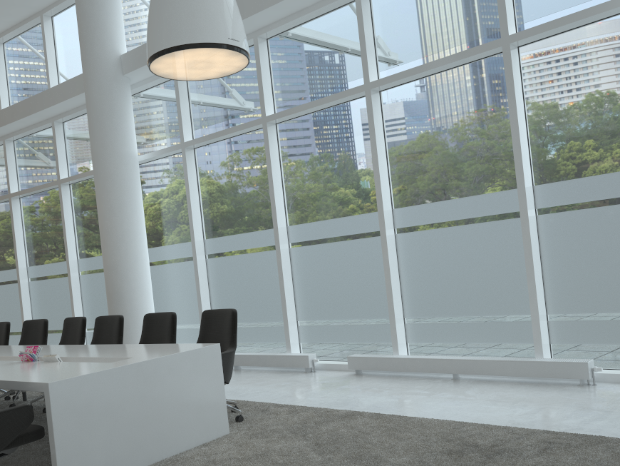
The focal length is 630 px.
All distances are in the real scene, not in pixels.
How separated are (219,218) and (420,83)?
3.48m

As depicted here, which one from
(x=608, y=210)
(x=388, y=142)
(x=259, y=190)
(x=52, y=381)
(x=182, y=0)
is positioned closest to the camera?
(x=52, y=381)

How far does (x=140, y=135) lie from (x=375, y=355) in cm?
528

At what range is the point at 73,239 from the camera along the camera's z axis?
10.9 m

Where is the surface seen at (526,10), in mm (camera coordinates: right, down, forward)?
(2015, -2069, 6062)

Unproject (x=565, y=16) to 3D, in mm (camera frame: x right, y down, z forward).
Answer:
(2219, -1879, 5660)

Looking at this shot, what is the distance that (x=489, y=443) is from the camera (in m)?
4.07

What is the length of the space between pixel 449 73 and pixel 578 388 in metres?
3.30

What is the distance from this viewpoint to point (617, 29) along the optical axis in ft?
18.2

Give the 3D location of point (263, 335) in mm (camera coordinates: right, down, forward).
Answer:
(-627, 1379, 8420)

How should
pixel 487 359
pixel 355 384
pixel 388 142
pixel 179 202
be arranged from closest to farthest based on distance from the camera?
pixel 487 359 → pixel 355 384 → pixel 388 142 → pixel 179 202

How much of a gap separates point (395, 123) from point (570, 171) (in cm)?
198

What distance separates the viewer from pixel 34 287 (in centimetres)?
1172

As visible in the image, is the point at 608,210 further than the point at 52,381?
Yes

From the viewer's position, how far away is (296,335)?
8.01m

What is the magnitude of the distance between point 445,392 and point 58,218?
812 centimetres

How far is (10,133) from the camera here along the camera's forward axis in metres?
11.7

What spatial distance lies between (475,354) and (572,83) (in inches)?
108

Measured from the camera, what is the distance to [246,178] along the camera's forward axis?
8.53 metres

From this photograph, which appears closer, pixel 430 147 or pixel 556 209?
pixel 556 209

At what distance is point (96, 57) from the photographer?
29.7 ft

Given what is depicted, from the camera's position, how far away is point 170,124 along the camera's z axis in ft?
31.0

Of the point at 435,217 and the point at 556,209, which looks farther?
the point at 435,217
